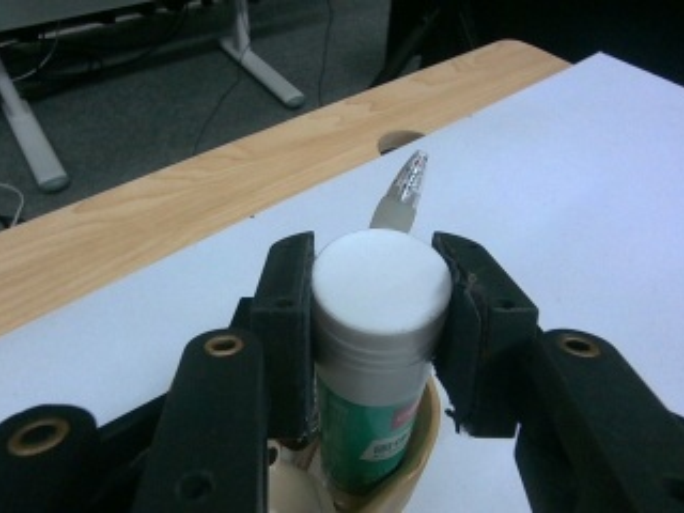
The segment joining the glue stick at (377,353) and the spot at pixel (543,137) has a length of 12.9 inches.
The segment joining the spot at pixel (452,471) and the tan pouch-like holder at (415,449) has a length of 3.9 inches.
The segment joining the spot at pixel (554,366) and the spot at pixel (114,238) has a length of 11.0 inches.
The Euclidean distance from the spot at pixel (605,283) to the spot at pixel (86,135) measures 56.5 inches.
